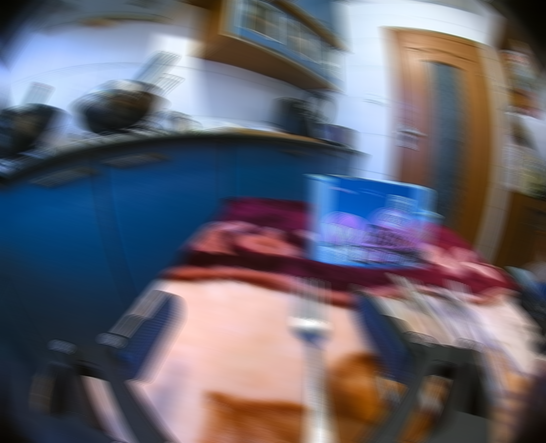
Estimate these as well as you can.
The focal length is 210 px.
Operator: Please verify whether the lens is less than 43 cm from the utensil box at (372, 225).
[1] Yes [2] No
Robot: 1
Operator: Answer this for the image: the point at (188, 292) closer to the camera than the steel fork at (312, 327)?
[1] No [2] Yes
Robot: 1
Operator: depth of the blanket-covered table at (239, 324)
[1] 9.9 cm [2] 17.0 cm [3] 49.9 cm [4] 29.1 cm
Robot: 2
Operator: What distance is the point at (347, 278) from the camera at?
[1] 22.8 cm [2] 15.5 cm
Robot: 1
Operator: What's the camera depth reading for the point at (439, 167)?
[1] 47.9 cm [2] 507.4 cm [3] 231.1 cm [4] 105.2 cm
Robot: 4
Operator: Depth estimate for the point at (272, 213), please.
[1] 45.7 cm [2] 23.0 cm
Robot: 1
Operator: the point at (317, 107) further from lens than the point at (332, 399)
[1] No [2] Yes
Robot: 2
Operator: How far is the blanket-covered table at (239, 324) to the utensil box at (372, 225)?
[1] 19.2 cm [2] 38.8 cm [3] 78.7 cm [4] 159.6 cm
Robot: 1
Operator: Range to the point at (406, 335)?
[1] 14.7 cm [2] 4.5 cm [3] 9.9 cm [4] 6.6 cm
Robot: 4
